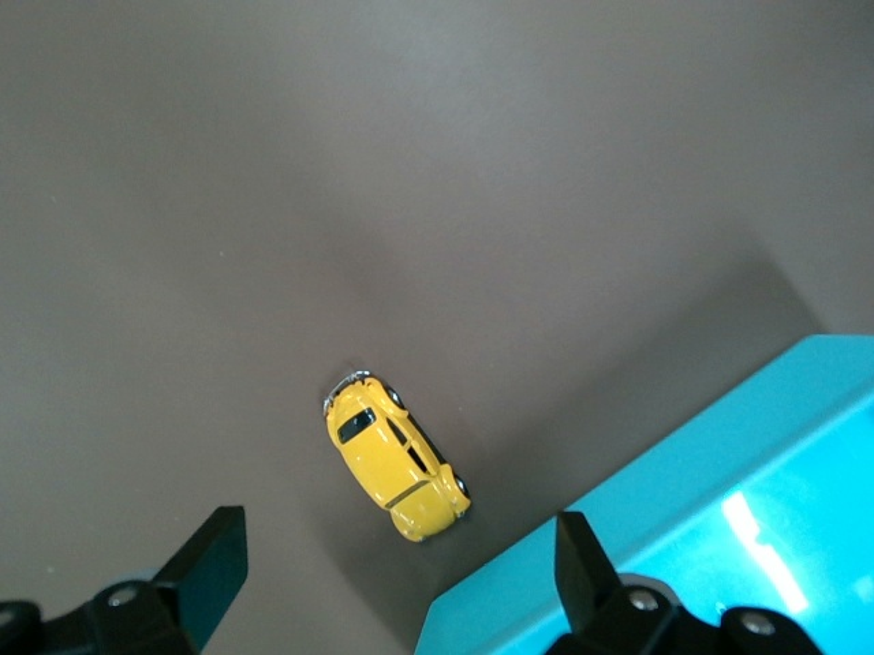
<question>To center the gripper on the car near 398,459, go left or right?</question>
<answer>Left</answer>
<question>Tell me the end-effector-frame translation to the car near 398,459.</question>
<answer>12 mm left; 31 mm down; 139 mm forward</answer>
